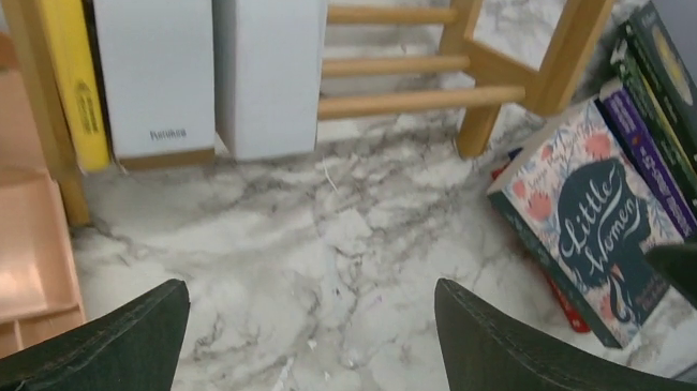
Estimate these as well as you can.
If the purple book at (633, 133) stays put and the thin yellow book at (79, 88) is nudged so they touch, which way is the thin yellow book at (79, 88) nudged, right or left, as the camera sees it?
right
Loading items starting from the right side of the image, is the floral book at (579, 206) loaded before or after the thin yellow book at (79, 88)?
before
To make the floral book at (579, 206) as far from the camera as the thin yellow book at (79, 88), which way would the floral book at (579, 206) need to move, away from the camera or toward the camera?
toward the camera
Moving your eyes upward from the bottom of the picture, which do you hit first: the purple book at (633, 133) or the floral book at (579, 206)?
the floral book
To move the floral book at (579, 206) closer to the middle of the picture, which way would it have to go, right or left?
left
